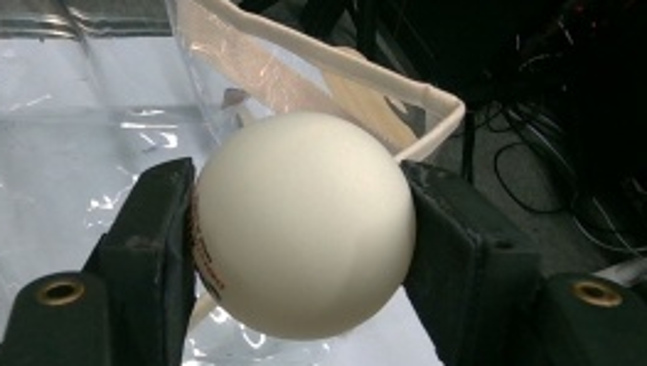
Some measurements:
camera proximity the point at x=298, y=362 vs the point at x=225, y=52	the point at x=225, y=52
range offset the point at x=618, y=11 behind the point at x=508, y=308	1642 millimetres
depth of the point at x=412, y=350	391 millimetres
the point at x=628, y=268 depth value	1560 millimetres
the point at x=557, y=183 observed depth	1748 millimetres
